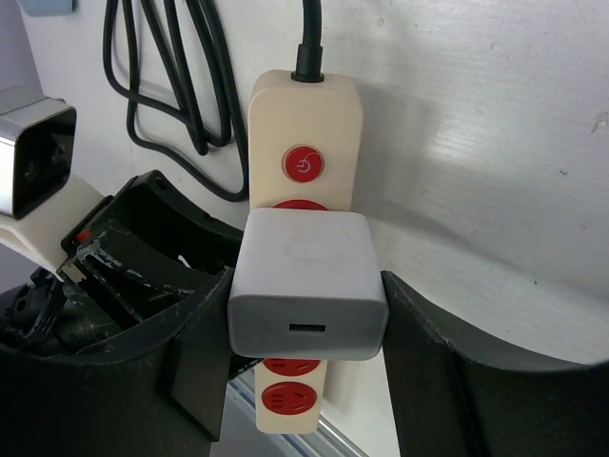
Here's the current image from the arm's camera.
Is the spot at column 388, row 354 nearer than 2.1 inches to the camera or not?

no

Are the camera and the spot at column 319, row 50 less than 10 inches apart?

yes

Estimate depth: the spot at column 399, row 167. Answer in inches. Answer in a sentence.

It's 7.4 inches away.

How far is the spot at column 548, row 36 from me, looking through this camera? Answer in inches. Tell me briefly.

About 5.1 inches from the camera.

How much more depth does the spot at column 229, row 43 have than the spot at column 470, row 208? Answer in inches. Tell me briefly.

Approximately 2.6 inches.

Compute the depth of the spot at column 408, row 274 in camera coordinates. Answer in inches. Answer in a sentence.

The depth is 8.1 inches.

